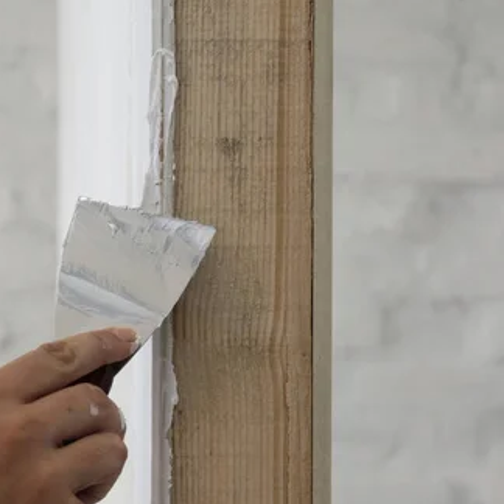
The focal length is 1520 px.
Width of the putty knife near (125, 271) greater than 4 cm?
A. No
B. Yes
B
